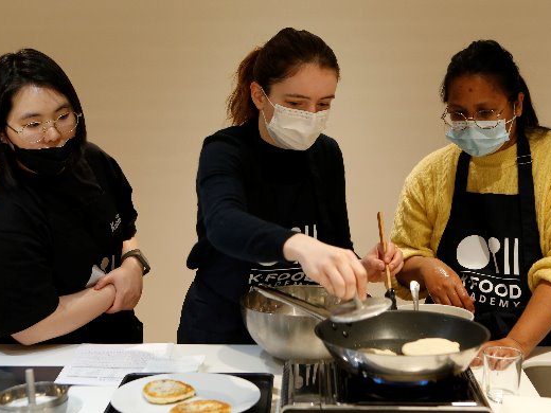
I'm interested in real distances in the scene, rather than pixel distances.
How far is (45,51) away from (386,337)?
8.80 feet

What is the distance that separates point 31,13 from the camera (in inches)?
135

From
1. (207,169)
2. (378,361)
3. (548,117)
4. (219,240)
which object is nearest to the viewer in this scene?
(378,361)

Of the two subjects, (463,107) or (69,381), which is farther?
(463,107)

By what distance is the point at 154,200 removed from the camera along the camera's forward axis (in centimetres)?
357

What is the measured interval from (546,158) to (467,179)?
0.76ft

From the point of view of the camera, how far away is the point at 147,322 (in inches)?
146

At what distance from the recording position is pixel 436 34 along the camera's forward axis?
3328 mm

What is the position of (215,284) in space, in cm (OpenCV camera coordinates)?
(-17, 22, 190)

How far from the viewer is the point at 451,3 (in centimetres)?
329

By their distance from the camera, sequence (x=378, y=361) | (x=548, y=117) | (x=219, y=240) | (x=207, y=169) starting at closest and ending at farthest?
(x=378, y=361), (x=219, y=240), (x=207, y=169), (x=548, y=117)

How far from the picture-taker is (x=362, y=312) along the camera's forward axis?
1.24 meters

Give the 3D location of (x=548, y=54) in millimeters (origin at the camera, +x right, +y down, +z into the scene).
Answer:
(1307, -728, 3297)

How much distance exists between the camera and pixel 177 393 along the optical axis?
54.7 inches

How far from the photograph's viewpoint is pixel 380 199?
3508 mm

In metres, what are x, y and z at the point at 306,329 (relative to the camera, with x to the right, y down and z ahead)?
(0.07, 0.27, 1.50)

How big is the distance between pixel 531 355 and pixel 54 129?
53.9 inches

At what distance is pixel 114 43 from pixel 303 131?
77.6 inches

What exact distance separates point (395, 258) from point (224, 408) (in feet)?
2.10

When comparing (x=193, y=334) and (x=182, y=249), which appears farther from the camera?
(x=182, y=249)

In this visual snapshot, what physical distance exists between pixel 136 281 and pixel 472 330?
994mm

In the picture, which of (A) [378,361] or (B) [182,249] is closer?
(A) [378,361]

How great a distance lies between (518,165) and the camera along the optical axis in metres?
1.93
